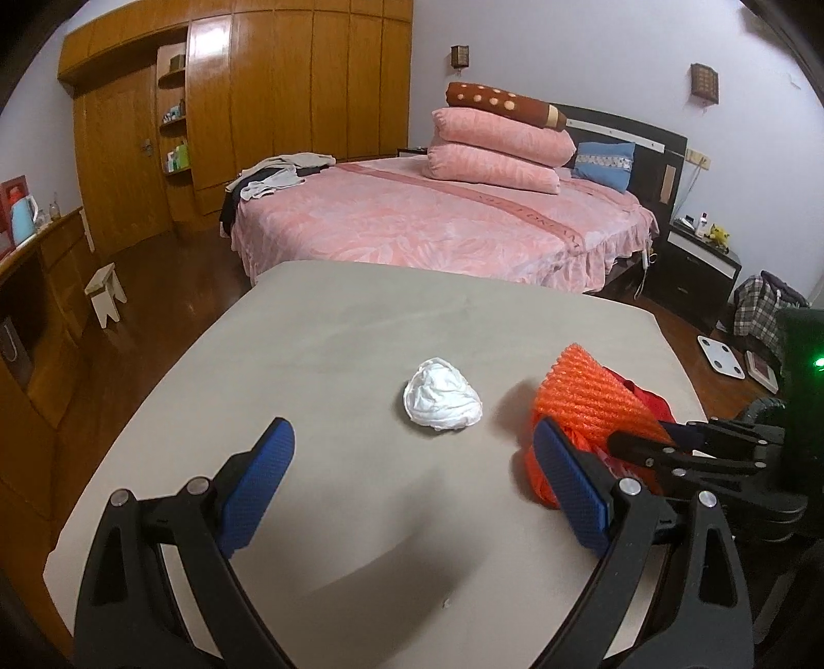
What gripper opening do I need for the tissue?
0.048 m

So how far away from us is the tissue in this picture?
0.207 m

